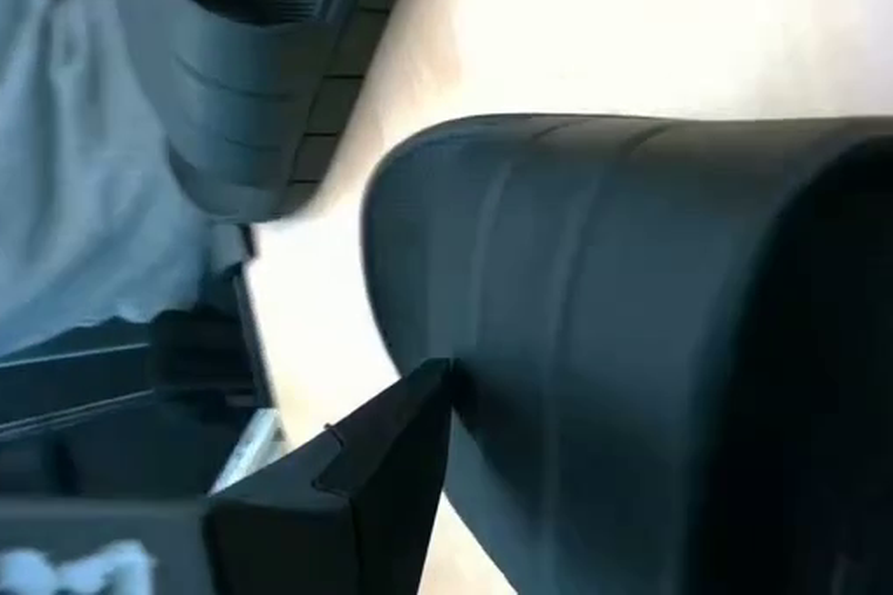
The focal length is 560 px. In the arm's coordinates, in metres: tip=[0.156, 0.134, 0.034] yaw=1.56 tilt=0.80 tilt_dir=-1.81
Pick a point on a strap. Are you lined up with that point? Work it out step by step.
Strap: pixel (522, 351)
Spot straight below the gripper: (563, 378)
Error right in the image ≈ 0.004 m
Error up in the image ≈ 0.010 m
Image right, in the arm's axes = (cos(yaw), sin(yaw)) = (cos(1.56), sin(1.56)) = (0.011, 1.000)
Image up, in the arm's axes = (-sin(yaw), cos(yaw)) = (-1.000, 0.011)
Move = error right × image right + error up × image up = 0.004 × (0.011, 1.000) + 0.010 × (-1.000, 0.011) = (-0.010, 0.004) m
Goal = tip + move = (0.156, 0.134) + (-0.010, 0.004) = (0.146, 0.138) m
Length of the move = √((-0.010)² + 0.004²) = 0.011 m
Lined up (within 0.02 m)? 0.011 < 0.02, so yes
